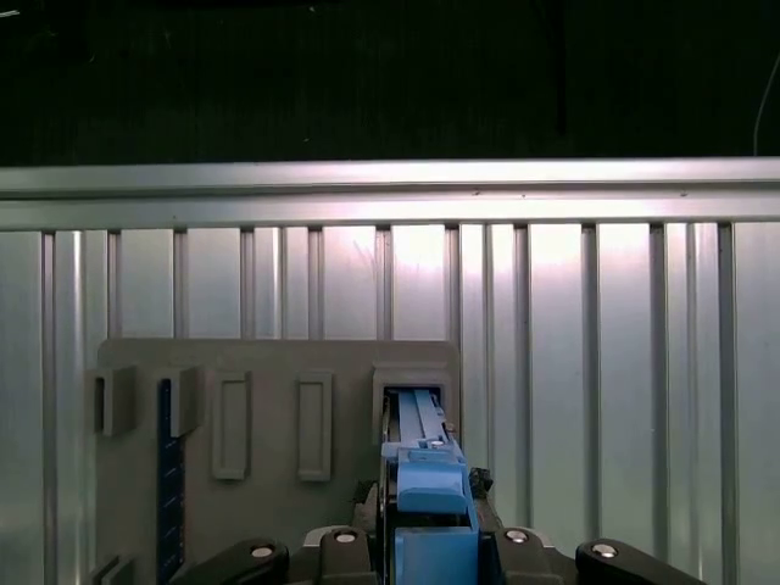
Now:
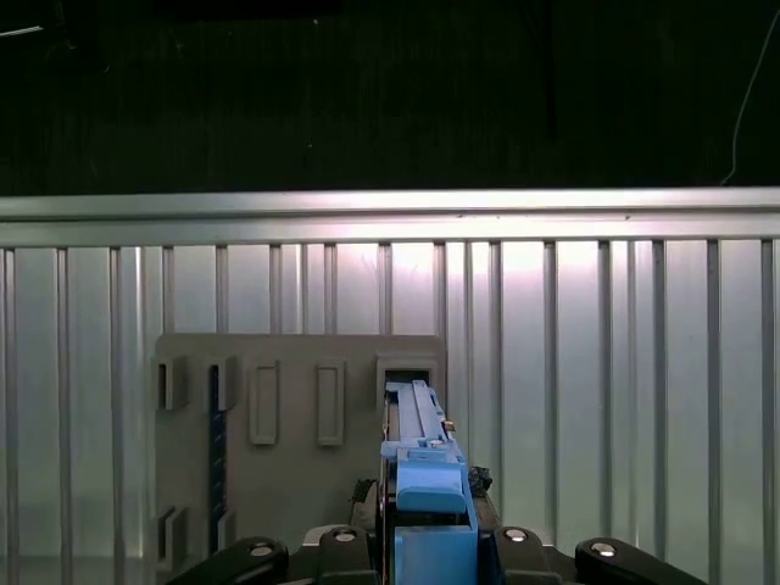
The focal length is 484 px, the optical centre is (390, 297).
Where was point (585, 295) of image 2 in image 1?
[634, 291]
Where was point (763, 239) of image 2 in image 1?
out of view
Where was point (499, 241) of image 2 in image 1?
[525, 224]
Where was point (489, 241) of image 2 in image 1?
[513, 224]
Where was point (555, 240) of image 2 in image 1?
[595, 222]
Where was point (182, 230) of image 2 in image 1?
[132, 211]
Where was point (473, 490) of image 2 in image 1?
on the gripper
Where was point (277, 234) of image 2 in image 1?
[249, 215]
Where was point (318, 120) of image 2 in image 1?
[315, 113]
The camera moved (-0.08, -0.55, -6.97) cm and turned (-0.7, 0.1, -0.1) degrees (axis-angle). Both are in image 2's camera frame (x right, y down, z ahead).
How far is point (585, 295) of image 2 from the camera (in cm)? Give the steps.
Same point in image 1: (634, 291)
Lens distortion: small
With the camera's turn undone = (634, 291) rotated by (0.7, -0.1, 0.1) degrees = (633, 286)
Disparity in x = 633 - 585 = 48 px
Pixels from centre = 633 - 390 = 243 px
Depth = (focal length * move right - pixels from centre * move ahead) / disparity = (484 * (-0.08) - 243 * (-6.97)) / 48 = (-38.72 - (-1693.71)) / 48 = 1654.99 / 48 = 34.5 cm
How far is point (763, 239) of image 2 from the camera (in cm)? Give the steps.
Same point in image 1: out of view, so can't triangulate
Depth ~ 34.9 cm
